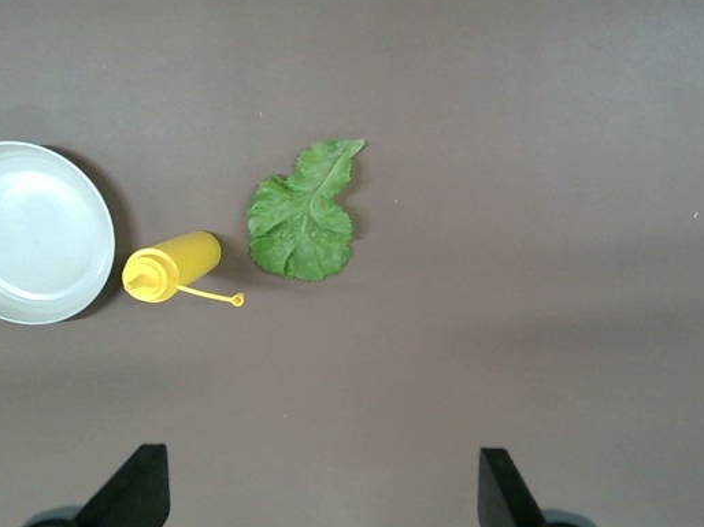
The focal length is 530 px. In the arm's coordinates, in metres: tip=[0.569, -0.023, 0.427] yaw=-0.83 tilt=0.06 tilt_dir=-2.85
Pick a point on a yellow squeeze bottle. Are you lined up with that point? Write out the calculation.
Yellow squeeze bottle: pixel (163, 268)
Where the gripper would land: (360, 255)
Offset right in the picture ≈ -0.161 m
Offset up in the picture ≈ 0.012 m (measured in the arm's xy plane; from this camera angle, the point appears below the landing spot)
Picture right, in the arm's axes = (cos(yaw), sin(yaw)) = (cos(-0.83), sin(-0.83)) = (0.675, -0.738)
Picture up, in the arm's axes = (-sin(yaw), cos(yaw)) = (0.738, 0.675)
Move = offset right × picture right + offset up × picture up = -0.161 × (0.675, -0.738) + 0.012 × (0.738, 0.675) = (-0.100, 0.127) m
New position = tip + move = (0.569, -0.023) + (-0.100, 0.127) = (0.469, 0.104) m
Distance to move = √((-0.100)² + 0.127²) = 0.162 m
Lined up (within 0.02 m)? 0.162 ≥ 0.02, so no
